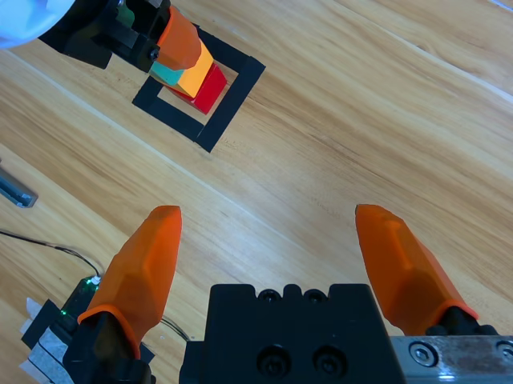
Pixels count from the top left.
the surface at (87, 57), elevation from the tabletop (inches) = 6.5
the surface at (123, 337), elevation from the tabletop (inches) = 8.8
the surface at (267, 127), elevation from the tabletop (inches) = 0.0
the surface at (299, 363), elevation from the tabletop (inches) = 9.4
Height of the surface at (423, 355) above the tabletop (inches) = 8.9
